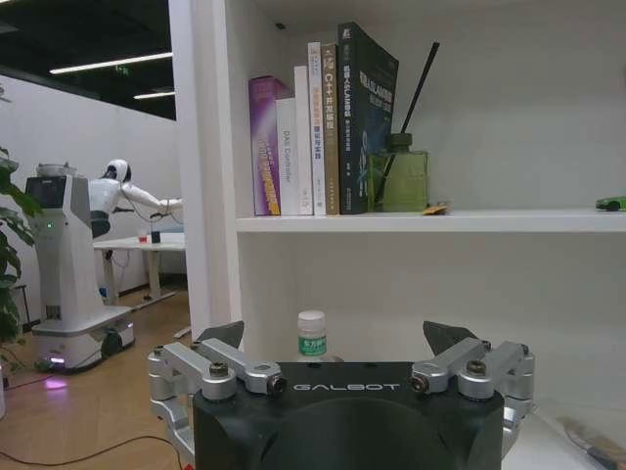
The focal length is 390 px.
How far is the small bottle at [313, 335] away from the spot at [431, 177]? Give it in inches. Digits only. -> 13.9
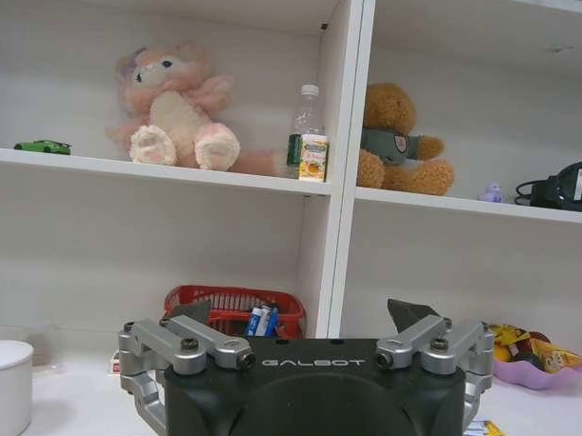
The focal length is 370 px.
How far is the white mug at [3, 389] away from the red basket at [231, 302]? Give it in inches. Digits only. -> 17.1
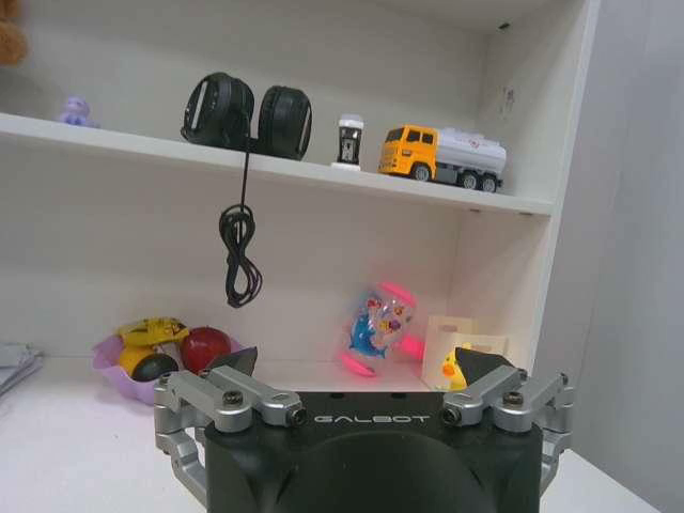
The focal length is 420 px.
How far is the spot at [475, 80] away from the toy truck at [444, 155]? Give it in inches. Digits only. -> 11.3
